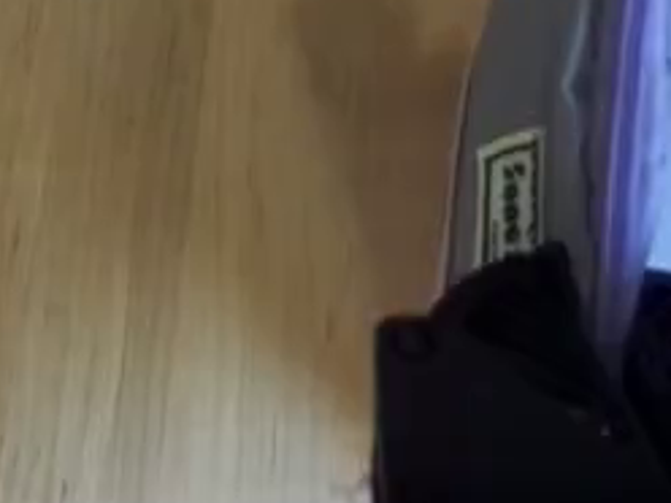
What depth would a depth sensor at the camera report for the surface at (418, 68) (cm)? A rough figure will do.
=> 30 centimeters.
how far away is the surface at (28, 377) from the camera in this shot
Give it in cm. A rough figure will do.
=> 28 centimeters.
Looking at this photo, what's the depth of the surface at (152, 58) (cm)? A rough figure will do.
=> 31 centimeters.
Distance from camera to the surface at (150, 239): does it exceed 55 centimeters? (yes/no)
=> No.
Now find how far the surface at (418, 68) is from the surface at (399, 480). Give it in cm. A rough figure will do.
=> 20 centimeters.
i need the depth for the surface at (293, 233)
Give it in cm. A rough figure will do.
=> 29 centimeters.
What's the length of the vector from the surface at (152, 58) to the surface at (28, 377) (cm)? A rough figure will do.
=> 11 centimeters.
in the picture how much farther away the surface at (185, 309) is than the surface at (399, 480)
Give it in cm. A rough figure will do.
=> 17 centimeters.
